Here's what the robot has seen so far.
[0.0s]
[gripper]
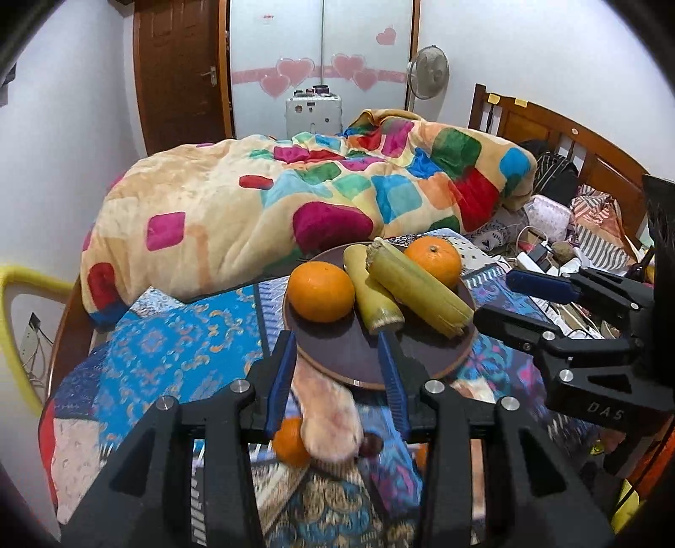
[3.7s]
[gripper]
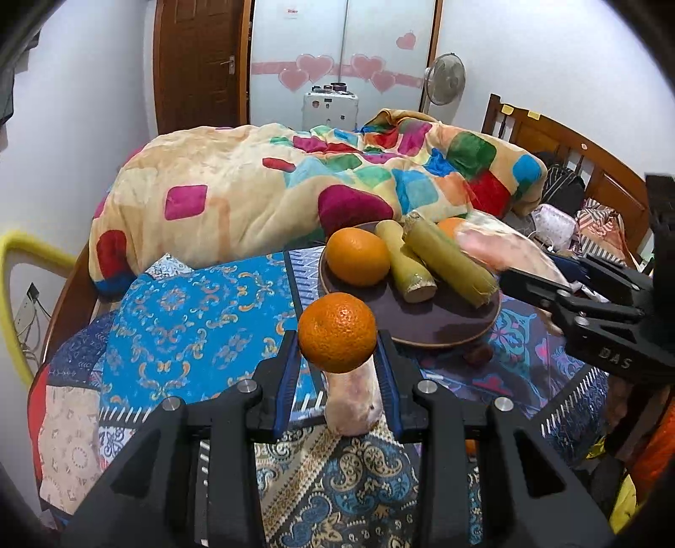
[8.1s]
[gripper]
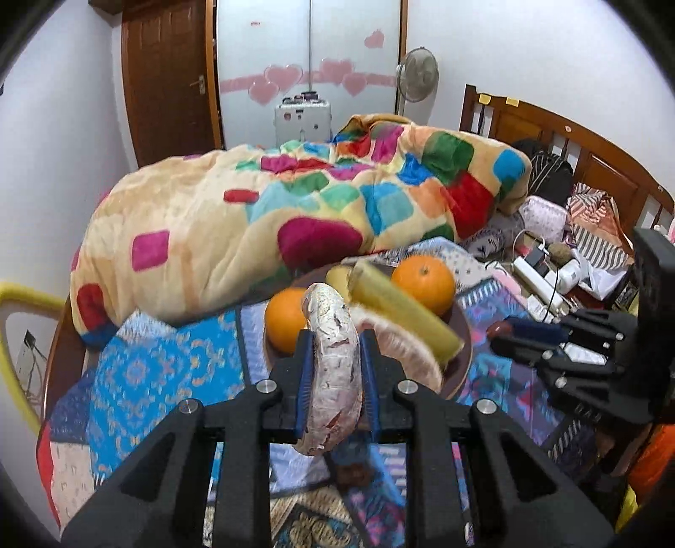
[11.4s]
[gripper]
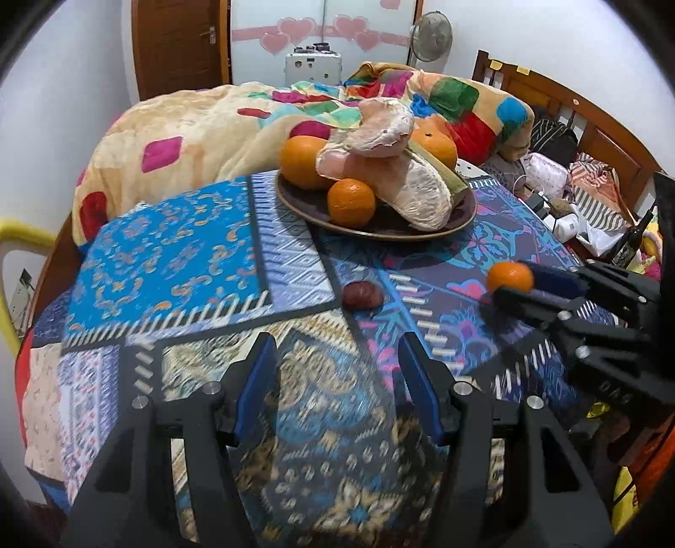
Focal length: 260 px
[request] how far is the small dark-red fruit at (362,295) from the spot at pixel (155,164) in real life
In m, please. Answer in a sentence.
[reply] They're about 0.479 m apart.
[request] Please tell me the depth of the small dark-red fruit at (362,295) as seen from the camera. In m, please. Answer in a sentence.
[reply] It's 0.153 m away.
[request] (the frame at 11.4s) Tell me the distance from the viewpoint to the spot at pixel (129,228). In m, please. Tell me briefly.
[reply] 0.204 m, roughly.
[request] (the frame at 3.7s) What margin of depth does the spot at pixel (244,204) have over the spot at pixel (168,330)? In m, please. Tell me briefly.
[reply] Just about 0.245 m.
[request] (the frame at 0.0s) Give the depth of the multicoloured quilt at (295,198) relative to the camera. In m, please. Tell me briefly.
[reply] Estimated at 0.446 m.
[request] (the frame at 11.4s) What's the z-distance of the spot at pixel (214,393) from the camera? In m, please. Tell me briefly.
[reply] 0.070 m from the camera.
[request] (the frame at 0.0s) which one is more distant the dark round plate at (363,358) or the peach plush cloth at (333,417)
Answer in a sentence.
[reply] That would be the dark round plate.
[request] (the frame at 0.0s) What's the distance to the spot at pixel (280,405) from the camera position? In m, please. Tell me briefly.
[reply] Roughly 0.074 m.
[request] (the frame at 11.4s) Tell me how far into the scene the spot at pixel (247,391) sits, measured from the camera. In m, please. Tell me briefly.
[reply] About 0.076 m from the camera.
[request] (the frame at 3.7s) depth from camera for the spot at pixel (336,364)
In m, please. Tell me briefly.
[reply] Roughly 0.102 m.
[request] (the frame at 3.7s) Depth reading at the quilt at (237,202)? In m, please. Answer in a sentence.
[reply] It's 0.444 m away.
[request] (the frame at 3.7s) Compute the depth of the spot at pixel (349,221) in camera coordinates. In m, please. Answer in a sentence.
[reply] I'd estimate 0.451 m.
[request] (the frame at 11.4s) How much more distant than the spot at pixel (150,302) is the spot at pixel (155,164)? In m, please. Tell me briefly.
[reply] Just about 0.221 m.
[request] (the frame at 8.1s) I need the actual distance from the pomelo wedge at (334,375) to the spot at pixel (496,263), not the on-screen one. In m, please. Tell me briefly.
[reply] Somewhere around 0.685 m.
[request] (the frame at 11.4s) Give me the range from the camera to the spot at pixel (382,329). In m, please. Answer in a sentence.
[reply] It's roughly 0.150 m from the lens.
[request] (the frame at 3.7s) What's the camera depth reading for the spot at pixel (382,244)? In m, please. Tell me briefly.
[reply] Depth: 0.244 m.
